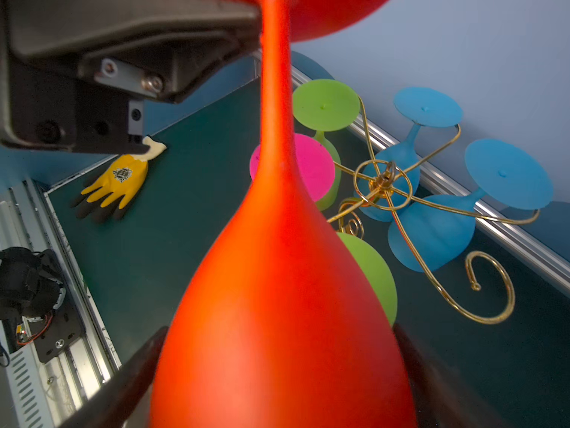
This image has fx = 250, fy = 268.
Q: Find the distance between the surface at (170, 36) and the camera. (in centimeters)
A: about 8.3 centimeters
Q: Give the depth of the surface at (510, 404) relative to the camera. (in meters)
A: about 0.460 meters
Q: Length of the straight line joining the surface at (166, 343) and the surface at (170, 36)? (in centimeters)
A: about 9.3 centimeters
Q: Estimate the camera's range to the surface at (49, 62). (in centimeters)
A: about 8.6 centimeters
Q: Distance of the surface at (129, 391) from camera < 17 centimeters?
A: yes
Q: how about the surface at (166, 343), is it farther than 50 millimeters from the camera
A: yes
